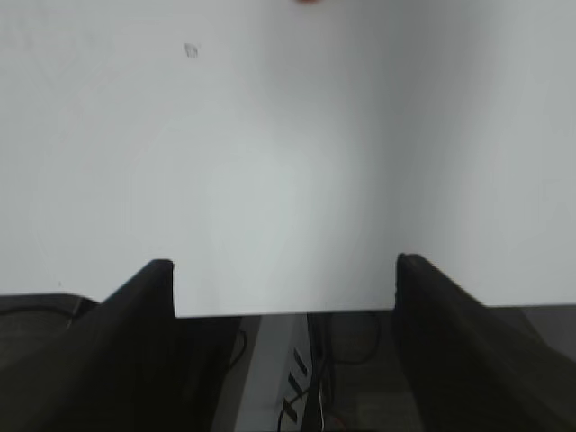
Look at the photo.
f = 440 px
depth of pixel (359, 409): 1413 millimetres
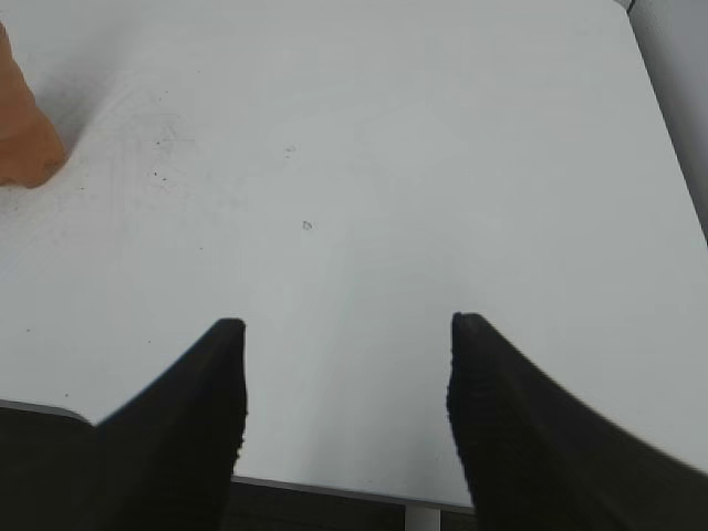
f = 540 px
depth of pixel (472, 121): 507 millimetres
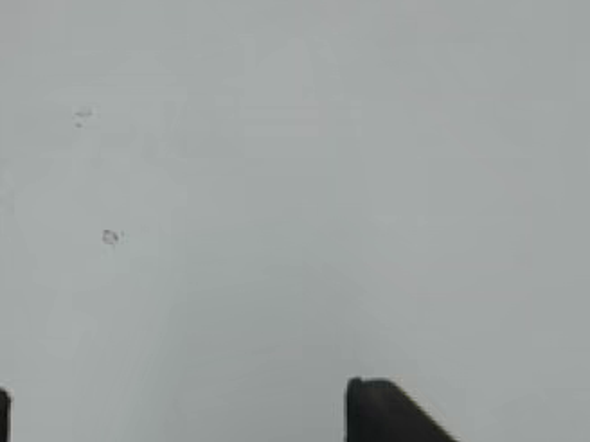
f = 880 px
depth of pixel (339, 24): 540 millimetres
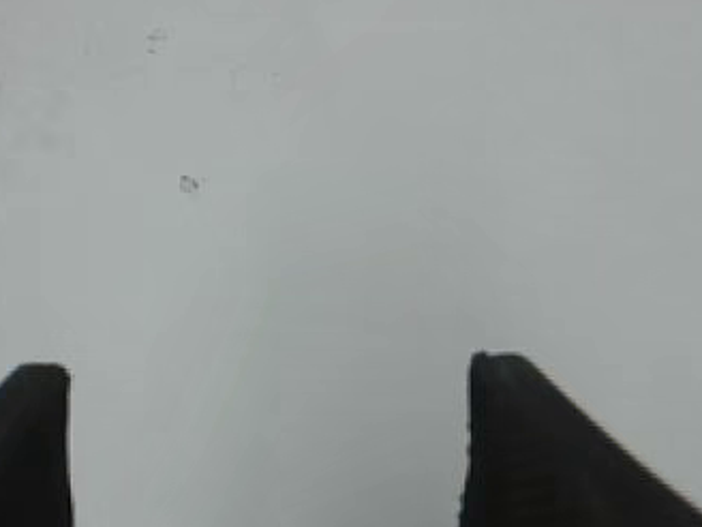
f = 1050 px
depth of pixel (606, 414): 379 millimetres
